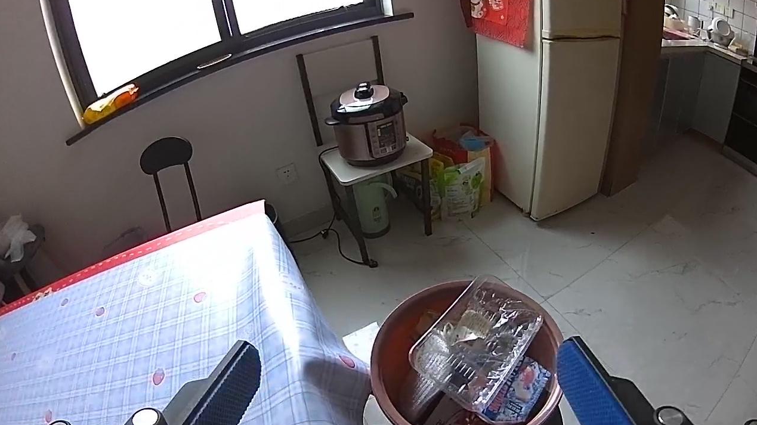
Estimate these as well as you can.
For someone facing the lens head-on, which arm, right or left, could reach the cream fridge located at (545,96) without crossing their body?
left
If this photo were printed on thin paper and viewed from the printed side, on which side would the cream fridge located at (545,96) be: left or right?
right
